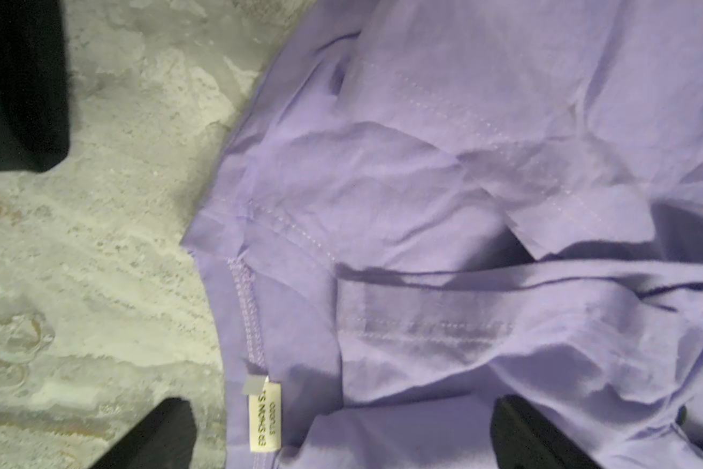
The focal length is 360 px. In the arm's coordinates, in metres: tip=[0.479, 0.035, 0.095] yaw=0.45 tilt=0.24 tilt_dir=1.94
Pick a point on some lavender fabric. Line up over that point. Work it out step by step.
Lavender fabric: pixel (539, 191)
Where the gripper would land: (341, 290)
Gap right in the image ≈ 0.080 m
Gap up in the image ≈ 0.047 m
Image right, in the arm's axes = (cos(yaw), sin(yaw)) = (cos(0.45), sin(0.45)) = (0.900, 0.435)
Image up, in the arm's axes = (-sin(yaw), cos(yaw)) = (-0.435, 0.900)
Move = gap right × image right + gap up × image up = 0.080 × (0.900, 0.435) + 0.047 × (-0.435, 0.900) = (0.052, 0.077) m
Goal = tip + move = (0.479, 0.035) + (0.052, 0.077) = (0.531, 0.112) m
Distance to move = √(0.052² + 0.077²) = 0.093 m
Lined up already (within 0.02 m)? 0.093 ≥ 0.02, so no
